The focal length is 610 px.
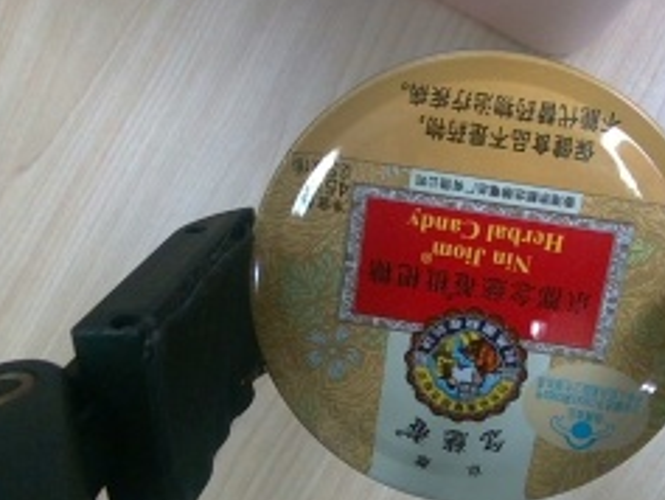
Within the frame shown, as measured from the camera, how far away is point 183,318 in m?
0.074

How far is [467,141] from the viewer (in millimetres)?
82

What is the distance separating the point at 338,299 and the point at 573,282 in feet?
0.111

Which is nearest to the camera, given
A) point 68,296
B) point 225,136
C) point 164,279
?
point 164,279

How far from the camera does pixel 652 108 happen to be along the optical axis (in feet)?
0.725

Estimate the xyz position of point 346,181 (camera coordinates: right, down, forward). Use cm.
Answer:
(0.2, -1.0, 8.7)

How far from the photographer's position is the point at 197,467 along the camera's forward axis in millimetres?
79

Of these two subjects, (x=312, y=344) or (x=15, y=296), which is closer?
(x=312, y=344)

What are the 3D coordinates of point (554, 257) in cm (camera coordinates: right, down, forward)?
(3.1, 0.1, 8.2)

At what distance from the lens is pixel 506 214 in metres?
0.083

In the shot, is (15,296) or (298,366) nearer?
(298,366)

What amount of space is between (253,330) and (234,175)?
0.178m

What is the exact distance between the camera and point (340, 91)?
25.1cm

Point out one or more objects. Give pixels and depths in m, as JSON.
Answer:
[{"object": "round candy tin", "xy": [486, 276], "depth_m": 0.085}]

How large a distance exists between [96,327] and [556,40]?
19.2 cm

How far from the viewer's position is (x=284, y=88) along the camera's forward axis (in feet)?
0.841

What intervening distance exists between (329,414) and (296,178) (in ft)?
0.117

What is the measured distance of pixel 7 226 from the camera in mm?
295
